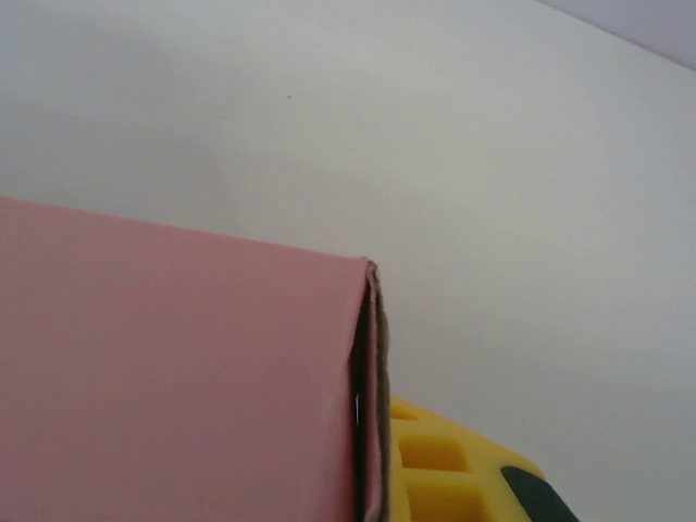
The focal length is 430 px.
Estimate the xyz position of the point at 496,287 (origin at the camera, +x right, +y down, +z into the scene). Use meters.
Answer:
(0.092, 0.017, 0.268)

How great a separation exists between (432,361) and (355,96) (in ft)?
0.612

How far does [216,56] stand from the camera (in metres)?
0.279

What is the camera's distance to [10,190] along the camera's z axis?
214mm

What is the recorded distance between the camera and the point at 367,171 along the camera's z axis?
276 millimetres

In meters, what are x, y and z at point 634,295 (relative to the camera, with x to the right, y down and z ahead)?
(0.200, 0.025, 0.296)

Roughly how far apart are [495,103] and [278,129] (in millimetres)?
175

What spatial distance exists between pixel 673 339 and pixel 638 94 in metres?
0.234

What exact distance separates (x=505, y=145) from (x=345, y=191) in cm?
13.7

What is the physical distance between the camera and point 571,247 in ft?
0.975

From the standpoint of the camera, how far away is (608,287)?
0.292 metres

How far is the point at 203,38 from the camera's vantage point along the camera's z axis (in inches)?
11.08

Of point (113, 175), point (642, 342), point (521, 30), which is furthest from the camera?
point (521, 30)

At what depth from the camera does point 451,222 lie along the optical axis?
278 millimetres

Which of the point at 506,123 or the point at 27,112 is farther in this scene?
the point at 506,123

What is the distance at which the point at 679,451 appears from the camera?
0.846 ft

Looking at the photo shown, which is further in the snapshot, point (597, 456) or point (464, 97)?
point (464, 97)
